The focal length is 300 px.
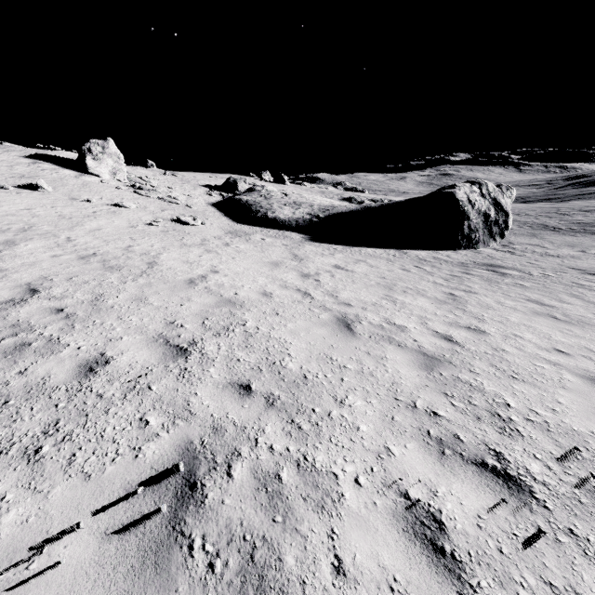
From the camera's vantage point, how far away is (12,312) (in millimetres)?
5160

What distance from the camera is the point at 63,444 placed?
2744 mm

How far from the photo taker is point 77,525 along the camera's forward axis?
2023 mm

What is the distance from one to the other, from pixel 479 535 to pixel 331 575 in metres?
1.21

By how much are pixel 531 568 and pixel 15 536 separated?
3.57 metres

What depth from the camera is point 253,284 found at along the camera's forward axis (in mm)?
8125

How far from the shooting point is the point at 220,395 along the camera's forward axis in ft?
11.7

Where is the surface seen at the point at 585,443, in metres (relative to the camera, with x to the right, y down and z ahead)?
(3.14, 1.60, 3.25)

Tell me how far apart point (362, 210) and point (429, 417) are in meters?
22.1

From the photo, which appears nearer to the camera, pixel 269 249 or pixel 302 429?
pixel 302 429

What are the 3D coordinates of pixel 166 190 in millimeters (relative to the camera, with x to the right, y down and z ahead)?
(-11038, -9074, 25141)

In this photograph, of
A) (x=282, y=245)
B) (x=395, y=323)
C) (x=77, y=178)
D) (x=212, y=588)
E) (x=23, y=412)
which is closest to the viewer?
(x=212, y=588)

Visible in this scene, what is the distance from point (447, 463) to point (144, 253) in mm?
10504

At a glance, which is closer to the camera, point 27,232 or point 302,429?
point 302,429

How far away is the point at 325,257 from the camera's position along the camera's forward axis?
14227mm

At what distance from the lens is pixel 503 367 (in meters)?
4.77

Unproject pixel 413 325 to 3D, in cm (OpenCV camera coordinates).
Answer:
(244, 60, 628)

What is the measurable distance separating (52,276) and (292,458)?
24.7 ft

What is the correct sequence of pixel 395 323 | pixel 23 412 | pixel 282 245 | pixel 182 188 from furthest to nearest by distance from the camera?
pixel 182 188
pixel 282 245
pixel 395 323
pixel 23 412

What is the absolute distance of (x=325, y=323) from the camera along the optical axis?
5902 millimetres

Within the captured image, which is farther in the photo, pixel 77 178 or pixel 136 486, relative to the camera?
pixel 77 178

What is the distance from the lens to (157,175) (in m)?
32.3

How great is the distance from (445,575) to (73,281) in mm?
8251
